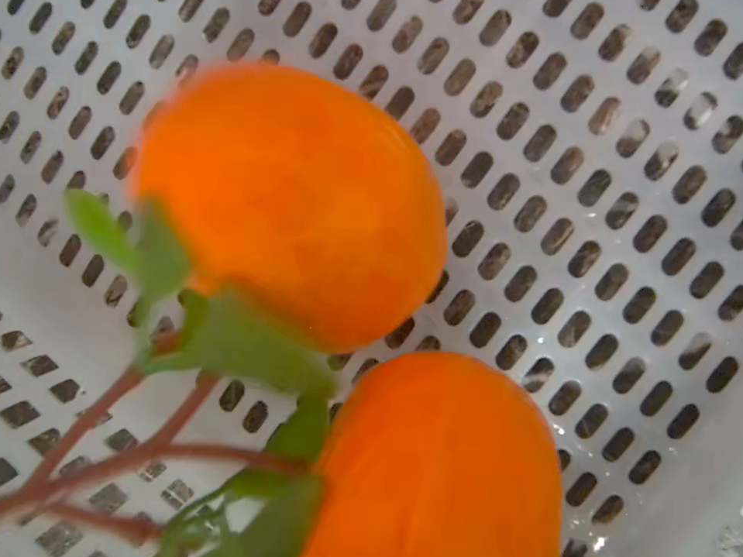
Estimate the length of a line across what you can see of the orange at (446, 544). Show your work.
Real span ≈ 4.2 cm
Edges: (308, 541), (559, 548)
Span in pixels = √((559 − 308)² + (548 − 541)²) = 251 px
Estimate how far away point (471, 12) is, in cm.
15.3
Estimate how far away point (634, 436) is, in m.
0.153
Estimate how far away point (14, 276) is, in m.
0.172
